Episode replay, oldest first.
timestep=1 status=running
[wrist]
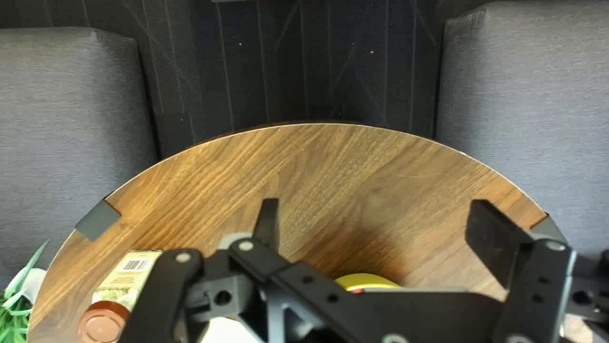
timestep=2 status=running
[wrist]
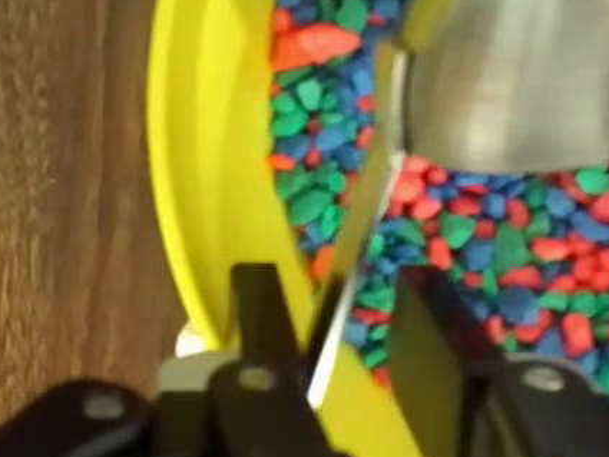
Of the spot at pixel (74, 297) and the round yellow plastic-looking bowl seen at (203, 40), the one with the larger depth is the spot at pixel (74, 297).
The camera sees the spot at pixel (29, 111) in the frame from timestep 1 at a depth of 97.5 centimetres.
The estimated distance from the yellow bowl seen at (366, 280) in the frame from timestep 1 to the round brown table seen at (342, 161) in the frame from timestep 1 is 13.3 centimetres.
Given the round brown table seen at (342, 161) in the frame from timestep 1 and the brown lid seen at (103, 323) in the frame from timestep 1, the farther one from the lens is the round brown table.
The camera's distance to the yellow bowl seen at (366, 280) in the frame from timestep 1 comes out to 38.5 centimetres.
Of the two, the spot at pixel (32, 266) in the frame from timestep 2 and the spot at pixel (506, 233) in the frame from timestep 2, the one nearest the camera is the spot at pixel (506, 233) in the frame from timestep 2.
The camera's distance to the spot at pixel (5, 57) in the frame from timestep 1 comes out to 94.1 centimetres.
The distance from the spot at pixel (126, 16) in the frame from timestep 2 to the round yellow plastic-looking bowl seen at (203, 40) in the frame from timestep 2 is 6.6 centimetres.
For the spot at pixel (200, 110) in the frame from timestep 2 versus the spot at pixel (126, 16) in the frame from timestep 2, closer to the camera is the spot at pixel (200, 110) in the frame from timestep 2.
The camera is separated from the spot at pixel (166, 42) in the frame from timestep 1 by 120.1 centimetres.
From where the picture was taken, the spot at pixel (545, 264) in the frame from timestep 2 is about 19.5 centimetres away.
